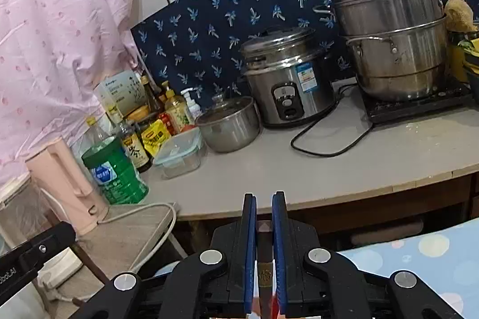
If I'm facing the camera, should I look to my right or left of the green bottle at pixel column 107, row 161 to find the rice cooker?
left

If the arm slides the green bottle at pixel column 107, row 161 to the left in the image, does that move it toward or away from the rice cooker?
away from

